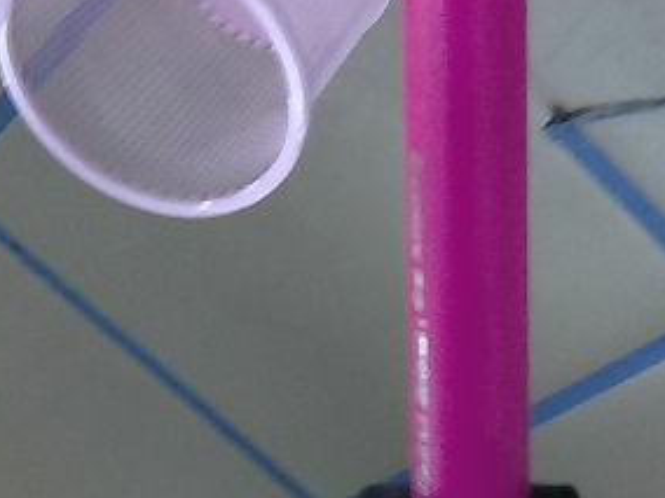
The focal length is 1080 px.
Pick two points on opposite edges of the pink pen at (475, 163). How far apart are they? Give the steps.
Physical size ≈ 1.5 cm
Endpoints: (406, 163), (525, 163)
Apparent size = 525 - 406 = 119 px
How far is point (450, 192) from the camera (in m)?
0.132
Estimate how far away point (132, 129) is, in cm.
31.9
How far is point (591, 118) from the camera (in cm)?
36.5
